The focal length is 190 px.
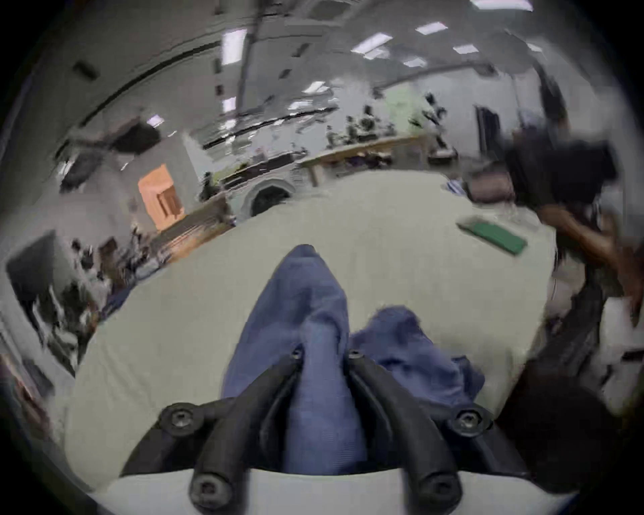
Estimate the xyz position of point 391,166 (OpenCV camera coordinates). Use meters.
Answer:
(1.596, -2.116, 3.927)

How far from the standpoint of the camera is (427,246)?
1.051ft

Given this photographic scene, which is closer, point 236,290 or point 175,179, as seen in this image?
point 236,290

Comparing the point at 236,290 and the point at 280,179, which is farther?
the point at 280,179

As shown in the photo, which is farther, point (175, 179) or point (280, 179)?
point (175, 179)

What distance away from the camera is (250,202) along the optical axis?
1.323 metres

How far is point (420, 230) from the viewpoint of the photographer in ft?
1.220

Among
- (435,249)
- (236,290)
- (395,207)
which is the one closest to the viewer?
(435,249)

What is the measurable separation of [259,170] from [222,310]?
1.203 metres

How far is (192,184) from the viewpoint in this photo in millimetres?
4701

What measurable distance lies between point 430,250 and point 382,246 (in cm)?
9.3

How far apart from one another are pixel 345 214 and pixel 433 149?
3.925 metres

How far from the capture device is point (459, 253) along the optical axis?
0.911ft

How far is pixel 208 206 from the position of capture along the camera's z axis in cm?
124.9

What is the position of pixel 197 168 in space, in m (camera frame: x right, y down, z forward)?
(-3.990, -2.846, 4.815)

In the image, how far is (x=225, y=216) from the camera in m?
1.500

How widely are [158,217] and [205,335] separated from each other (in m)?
7.024

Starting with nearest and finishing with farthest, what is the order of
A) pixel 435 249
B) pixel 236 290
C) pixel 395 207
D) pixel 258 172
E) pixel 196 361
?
pixel 196 361 → pixel 435 249 → pixel 236 290 → pixel 395 207 → pixel 258 172

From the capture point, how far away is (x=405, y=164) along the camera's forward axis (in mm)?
3853

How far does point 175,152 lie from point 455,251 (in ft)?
22.262

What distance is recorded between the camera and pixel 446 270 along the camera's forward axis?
0.848ft

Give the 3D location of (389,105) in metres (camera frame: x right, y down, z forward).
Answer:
(1.825, -4.139, 3.902)

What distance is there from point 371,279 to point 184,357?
353 millimetres
